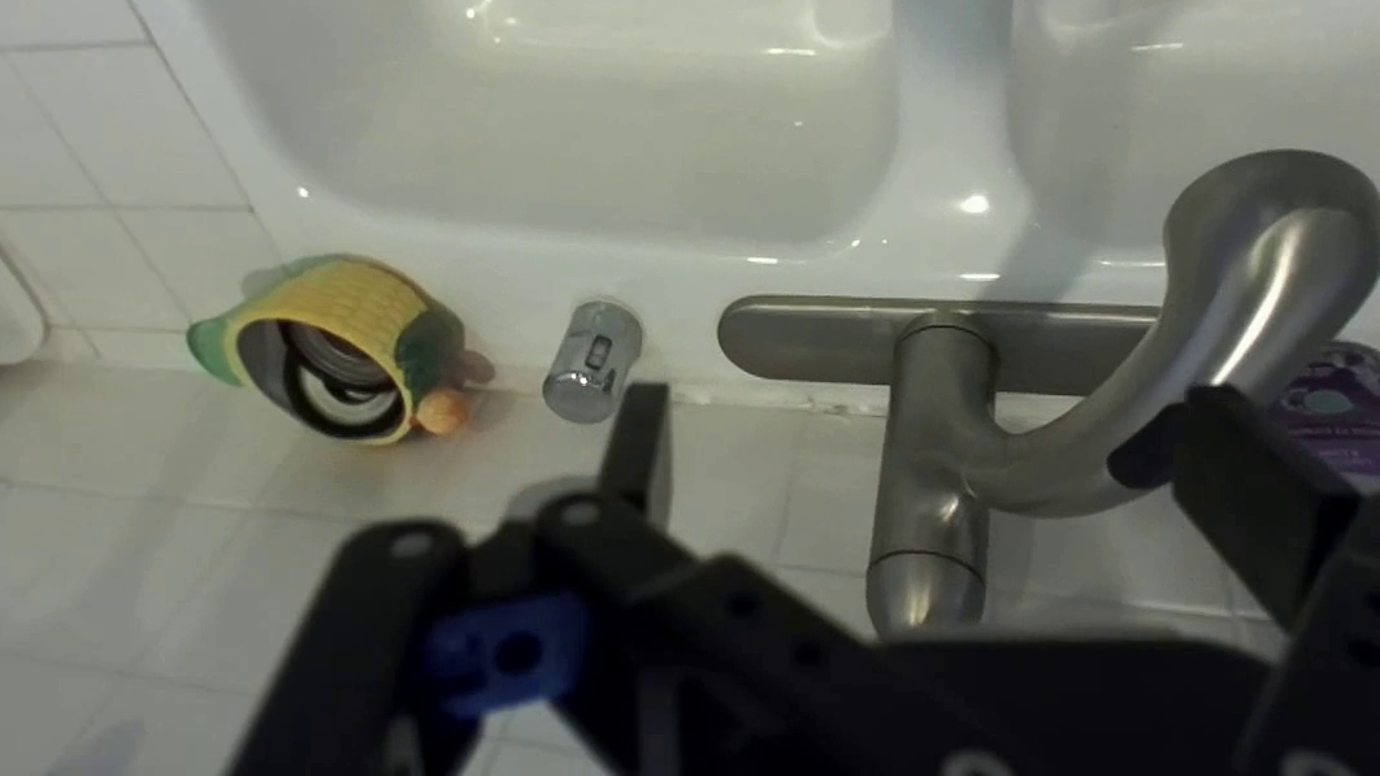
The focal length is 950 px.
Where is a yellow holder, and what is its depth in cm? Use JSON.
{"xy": [346, 323], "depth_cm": 53.0}
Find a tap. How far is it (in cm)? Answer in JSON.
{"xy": [936, 437], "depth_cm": 42.0}
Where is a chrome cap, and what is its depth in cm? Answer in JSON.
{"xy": [593, 359], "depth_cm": 52.3}
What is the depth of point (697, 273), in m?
0.53
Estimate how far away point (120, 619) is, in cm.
54.0
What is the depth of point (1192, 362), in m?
0.25
